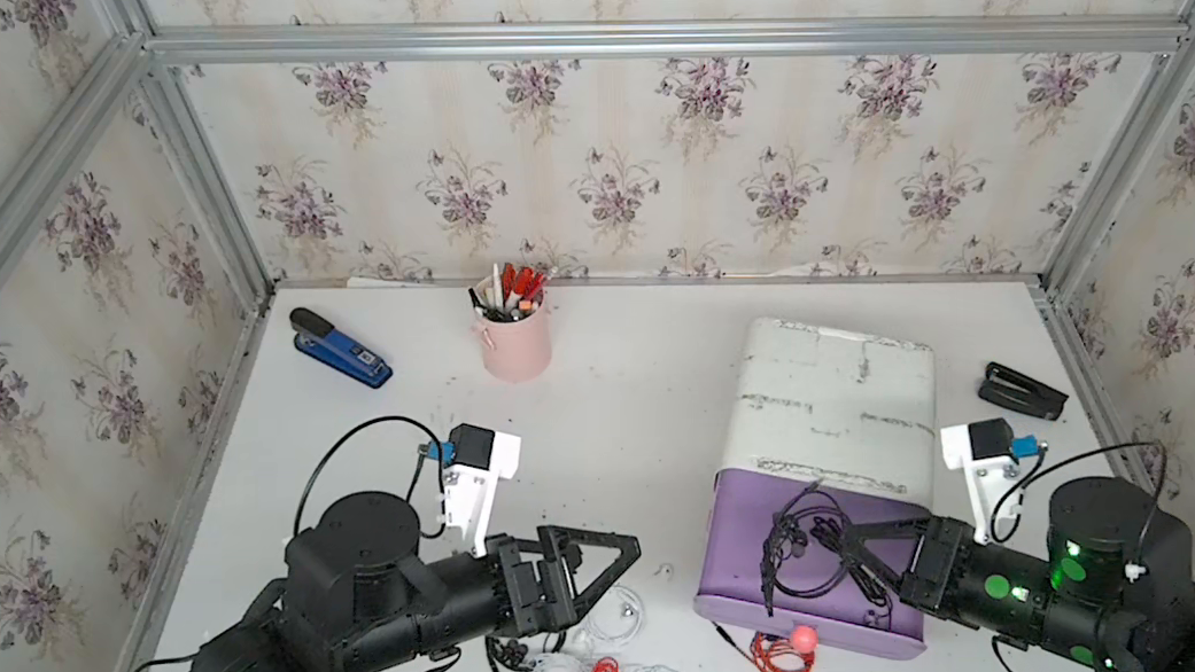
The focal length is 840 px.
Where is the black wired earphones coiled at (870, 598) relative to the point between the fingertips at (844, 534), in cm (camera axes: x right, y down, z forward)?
5.4, 8.2, 11.6
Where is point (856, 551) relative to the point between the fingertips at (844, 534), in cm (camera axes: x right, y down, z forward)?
0.5, 0.9, -1.7
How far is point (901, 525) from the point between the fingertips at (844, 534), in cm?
5.2
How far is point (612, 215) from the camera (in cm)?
119.1
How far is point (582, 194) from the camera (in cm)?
116.4
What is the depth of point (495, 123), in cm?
107.5
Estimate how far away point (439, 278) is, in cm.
126.2
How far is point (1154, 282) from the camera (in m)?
1.07
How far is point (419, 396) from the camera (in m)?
1.11
